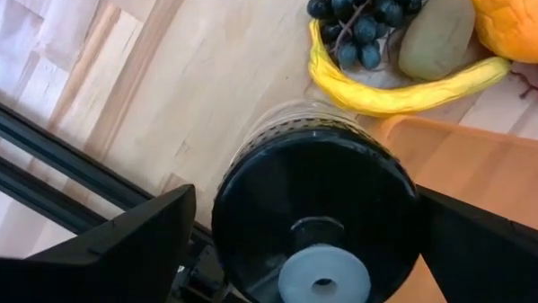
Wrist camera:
Q1. Give the along-axis distance from the fingertip plane to the small orange. No need to be exact. Don't use digits.
A1. fourteen centimetres

Q2. Is the small orange leftwards compared to the claw?
A2. nope

